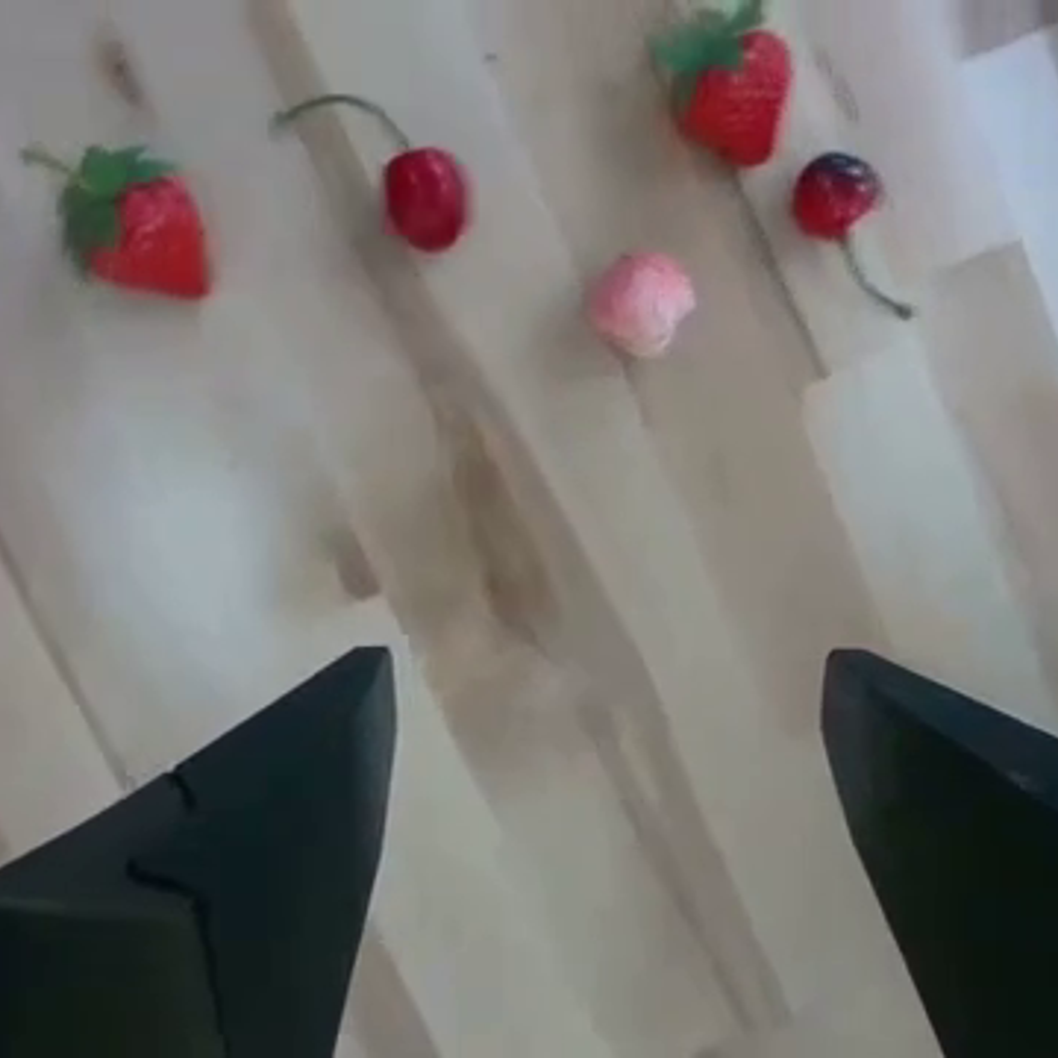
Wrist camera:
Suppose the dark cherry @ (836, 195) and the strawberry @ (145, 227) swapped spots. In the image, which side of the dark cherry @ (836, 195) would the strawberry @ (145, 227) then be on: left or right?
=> right
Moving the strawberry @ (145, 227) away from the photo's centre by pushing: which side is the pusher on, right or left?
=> right
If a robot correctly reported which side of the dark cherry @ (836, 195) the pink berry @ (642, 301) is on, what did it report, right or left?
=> left
